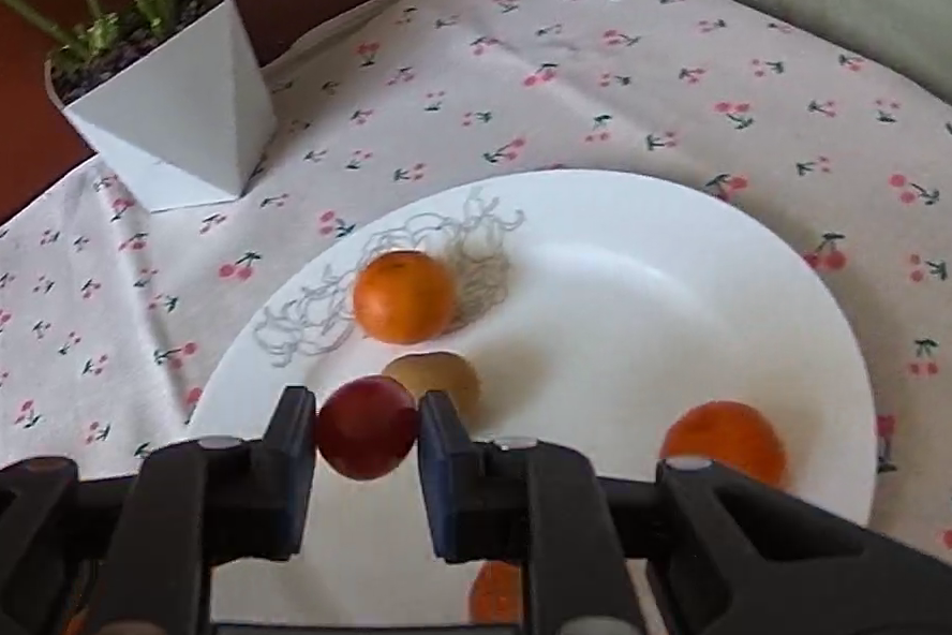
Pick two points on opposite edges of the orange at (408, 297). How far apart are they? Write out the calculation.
True size ≈ 3.2 cm
Edges: (353, 297), (455, 297)
Size in pixels = 455 - 353 = 102 px
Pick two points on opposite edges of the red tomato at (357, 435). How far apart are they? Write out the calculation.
True size ≈ 1.9 cm
Edges: (329, 464), (404, 389)
Size in pixels = √((404 - 329)² + (464 - 389)²) = 106 px
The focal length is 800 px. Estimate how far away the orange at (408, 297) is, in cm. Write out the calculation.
Distance from the camera = focal length · true size / size in pixels = 800 · 3.2 / 102 = 25.1 cm
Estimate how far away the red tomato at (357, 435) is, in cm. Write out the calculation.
Distance from the camera = focal length · true size / size in pixels = 800 · 1.9 / 106 = 14.3 cm
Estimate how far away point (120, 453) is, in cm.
28.0
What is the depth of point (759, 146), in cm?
26.4
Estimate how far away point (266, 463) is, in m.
0.104
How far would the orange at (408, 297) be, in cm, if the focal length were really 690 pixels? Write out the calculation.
Distance from the camera = focal length · true size / size in pixels = 690 · 3.2 / 102 = 21.6 cm
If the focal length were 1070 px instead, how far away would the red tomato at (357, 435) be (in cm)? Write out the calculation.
Distance from the camera = focal length · true size / size in pixels = 1070 · 1.9 / 106 = 19.2 cm
